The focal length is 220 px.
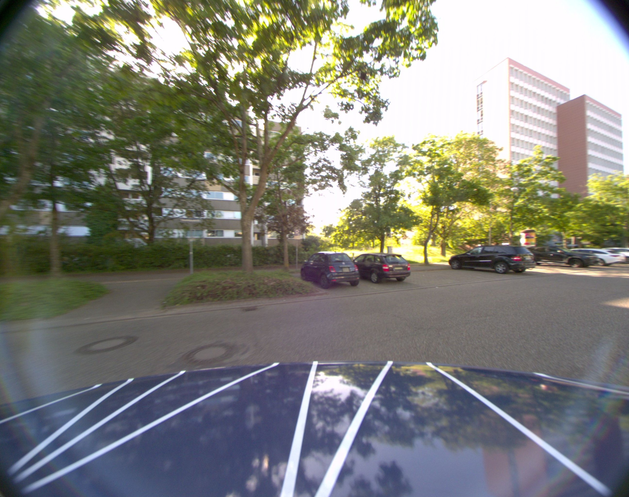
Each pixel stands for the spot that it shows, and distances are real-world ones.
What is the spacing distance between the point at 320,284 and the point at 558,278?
13.5 metres

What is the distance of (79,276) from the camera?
12681 millimetres

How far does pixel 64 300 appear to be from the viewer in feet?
20.8

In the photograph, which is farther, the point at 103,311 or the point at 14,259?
the point at 14,259

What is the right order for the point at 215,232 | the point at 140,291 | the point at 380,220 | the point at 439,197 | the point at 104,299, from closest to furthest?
the point at 104,299 < the point at 140,291 < the point at 439,197 < the point at 380,220 < the point at 215,232

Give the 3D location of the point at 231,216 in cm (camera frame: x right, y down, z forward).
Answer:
(-1311, -539, 3445)

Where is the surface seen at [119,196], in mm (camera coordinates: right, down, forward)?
(-12387, -3409, 13925)

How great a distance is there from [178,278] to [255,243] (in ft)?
89.8

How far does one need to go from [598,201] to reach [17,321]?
43107 mm

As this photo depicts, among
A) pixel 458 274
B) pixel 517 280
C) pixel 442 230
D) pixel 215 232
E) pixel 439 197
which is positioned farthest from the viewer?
pixel 215 232

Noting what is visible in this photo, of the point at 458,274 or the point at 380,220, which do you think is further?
the point at 380,220

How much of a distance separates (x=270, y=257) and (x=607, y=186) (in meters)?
33.8

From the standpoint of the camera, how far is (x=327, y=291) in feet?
28.8

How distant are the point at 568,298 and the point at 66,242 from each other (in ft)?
82.6

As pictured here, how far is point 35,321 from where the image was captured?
529cm

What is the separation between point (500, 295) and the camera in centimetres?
810

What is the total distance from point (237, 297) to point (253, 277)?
2.20m

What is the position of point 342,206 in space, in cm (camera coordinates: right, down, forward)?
(290, -491, 2429)

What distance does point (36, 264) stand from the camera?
12.4 m

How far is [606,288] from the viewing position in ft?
29.3

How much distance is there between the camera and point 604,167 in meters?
59.7

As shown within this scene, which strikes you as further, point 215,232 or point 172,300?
point 215,232

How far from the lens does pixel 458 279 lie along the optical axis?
12.2m
